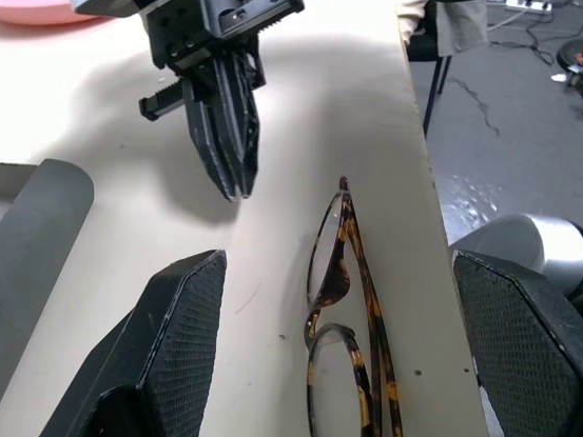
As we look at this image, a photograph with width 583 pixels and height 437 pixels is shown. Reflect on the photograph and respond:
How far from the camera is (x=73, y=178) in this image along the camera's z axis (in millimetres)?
204

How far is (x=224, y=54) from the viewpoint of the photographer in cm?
20.7

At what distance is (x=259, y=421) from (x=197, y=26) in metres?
0.172

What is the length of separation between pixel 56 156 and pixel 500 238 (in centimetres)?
35.2

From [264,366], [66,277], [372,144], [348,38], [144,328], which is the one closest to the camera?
[144,328]

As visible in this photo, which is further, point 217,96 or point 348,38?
point 348,38

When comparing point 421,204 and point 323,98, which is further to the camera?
point 323,98

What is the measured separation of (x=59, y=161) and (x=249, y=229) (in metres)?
0.097

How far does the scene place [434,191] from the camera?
220 mm

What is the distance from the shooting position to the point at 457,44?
104.7 centimetres

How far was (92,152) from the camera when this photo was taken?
0.250 metres

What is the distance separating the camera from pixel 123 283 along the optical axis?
0.186m

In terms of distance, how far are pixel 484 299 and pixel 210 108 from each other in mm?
164

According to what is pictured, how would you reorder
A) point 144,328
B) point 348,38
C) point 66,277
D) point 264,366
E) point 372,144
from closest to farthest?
1. point 144,328
2. point 264,366
3. point 66,277
4. point 372,144
5. point 348,38

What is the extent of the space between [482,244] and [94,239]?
0.323 metres

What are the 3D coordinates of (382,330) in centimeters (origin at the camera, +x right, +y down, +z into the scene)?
(3.6, 4.5, 16.4)

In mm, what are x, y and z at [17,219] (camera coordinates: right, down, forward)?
(-114, 1, 174)

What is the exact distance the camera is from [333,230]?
0.658 feet

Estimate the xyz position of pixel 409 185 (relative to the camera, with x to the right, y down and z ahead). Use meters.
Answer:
(0.064, -0.018, 0.223)

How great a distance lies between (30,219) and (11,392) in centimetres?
6.9

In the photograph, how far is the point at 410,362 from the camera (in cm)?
15.7

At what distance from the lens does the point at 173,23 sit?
0.659 feet

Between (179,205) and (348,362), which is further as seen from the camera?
(179,205)
